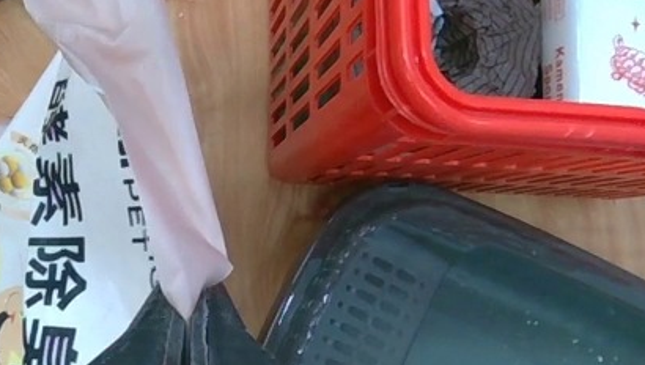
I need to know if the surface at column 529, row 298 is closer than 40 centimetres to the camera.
No

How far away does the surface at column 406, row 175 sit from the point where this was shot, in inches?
15.6

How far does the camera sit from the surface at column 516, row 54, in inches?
14.9

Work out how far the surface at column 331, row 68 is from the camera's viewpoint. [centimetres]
31.3

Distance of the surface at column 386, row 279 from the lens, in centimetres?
37.3

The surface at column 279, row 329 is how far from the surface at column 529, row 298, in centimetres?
20.1

